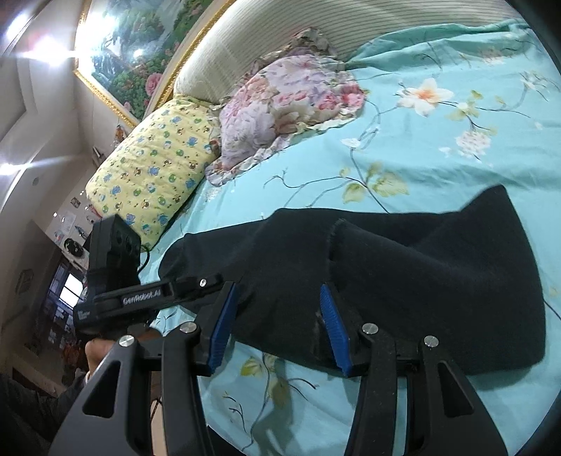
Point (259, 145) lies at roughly 497 mm from the camera.
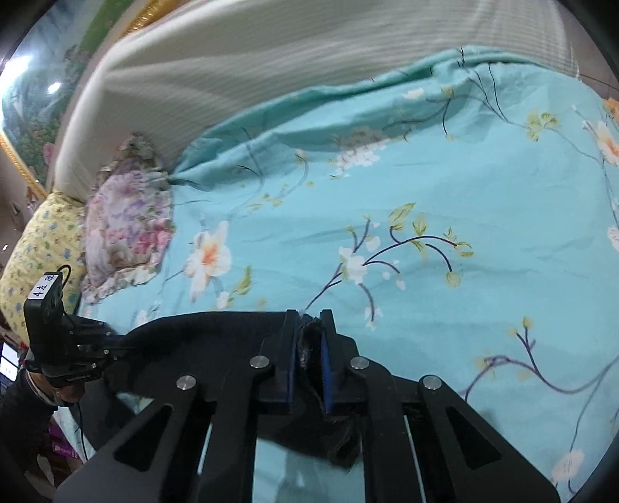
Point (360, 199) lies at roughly 201 mm from the camera.
